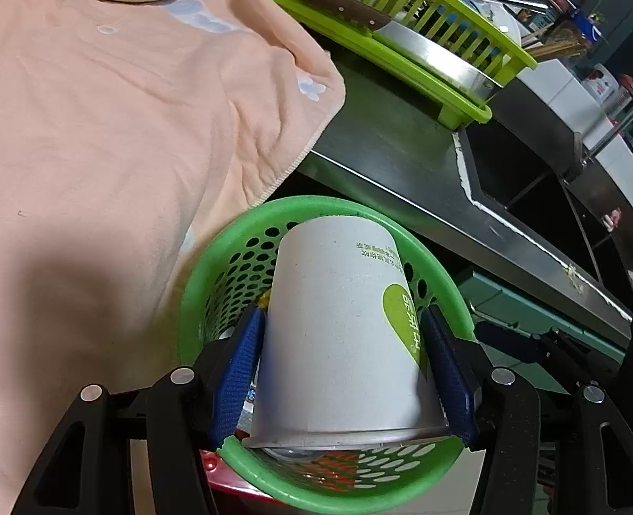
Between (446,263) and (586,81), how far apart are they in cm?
71.7

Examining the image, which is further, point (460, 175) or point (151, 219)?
point (460, 175)

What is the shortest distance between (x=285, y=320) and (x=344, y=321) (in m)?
0.021

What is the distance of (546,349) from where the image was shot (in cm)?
19.0

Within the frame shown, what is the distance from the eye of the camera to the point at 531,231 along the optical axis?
0.409 meters

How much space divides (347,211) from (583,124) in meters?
0.810

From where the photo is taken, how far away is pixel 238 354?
0.304 feet

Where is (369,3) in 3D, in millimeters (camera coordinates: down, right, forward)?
(-327, 62, 329)

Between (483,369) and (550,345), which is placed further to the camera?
(550,345)

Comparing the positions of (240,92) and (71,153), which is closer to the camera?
(71,153)

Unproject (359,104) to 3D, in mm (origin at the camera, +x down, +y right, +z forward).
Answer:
(-186, 51, 371)

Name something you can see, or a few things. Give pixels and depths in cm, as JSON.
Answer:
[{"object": "paper cup", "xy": [346, 336], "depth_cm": 9.5}]

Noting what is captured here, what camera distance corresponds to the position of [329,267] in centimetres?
11.4

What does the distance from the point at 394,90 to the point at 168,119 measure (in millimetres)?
357

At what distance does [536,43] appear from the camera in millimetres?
490

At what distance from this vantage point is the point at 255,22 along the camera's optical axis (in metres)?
0.349

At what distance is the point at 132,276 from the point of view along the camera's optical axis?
0.548 ft

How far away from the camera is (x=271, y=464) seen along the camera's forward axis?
0.627 ft
